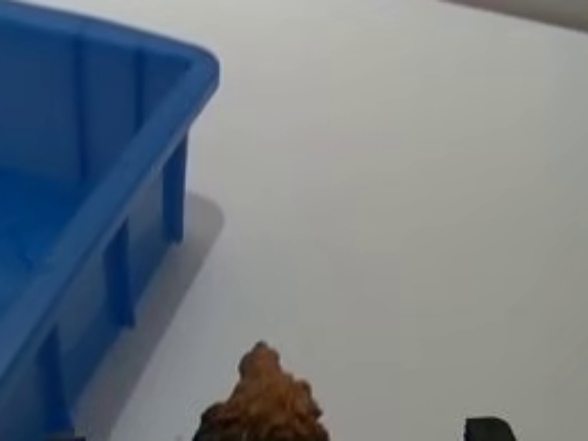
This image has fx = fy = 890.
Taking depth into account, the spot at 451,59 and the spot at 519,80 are 3.6cm apart.
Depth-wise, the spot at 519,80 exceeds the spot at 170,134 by 19.2cm.
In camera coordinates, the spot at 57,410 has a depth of 25.2cm.
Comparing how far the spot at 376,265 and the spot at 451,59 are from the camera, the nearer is the spot at 376,265.
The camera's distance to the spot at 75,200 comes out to 34.2cm.
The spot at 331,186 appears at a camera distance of 37.8cm.
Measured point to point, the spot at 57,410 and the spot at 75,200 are 11.1cm apart.
